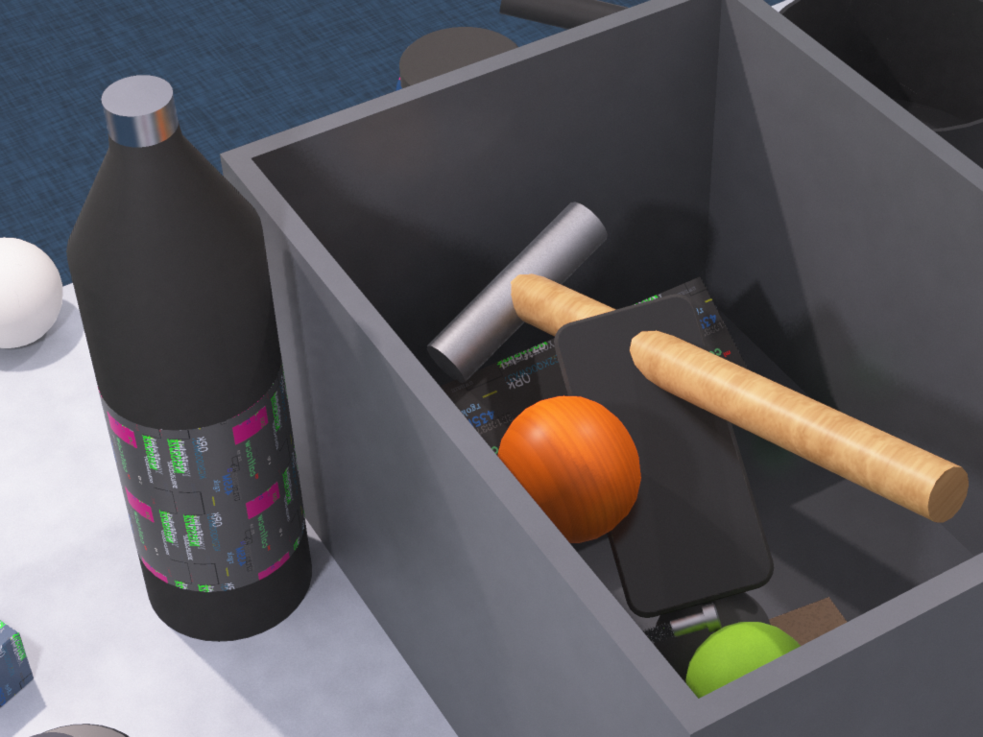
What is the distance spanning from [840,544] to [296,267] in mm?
338

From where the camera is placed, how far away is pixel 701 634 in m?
0.875

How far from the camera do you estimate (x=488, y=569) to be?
0.797m

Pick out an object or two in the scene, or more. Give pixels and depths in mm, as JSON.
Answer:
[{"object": "bottle", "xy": [190, 374], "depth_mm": 855}, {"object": "hammer", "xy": [693, 374], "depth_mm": 874}]

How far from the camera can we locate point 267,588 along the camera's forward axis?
38.12 inches

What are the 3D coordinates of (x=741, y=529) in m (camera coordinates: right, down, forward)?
(0.116, 0.075, 0.883)

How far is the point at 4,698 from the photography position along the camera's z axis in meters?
0.955

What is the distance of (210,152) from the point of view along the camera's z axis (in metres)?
2.375

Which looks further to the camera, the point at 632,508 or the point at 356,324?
the point at 632,508

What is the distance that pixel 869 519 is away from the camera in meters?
1.027

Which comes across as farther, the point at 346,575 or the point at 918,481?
the point at 346,575

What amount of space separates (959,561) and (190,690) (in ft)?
1.330

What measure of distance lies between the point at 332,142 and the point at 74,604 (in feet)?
0.929

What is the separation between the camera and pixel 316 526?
1.030 metres

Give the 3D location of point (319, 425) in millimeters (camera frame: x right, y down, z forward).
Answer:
(-86, 28, 948)

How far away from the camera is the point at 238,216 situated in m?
0.842

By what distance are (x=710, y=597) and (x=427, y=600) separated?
132mm

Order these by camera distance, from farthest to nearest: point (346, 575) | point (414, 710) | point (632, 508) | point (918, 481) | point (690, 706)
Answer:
point (346, 575)
point (414, 710)
point (632, 508)
point (918, 481)
point (690, 706)
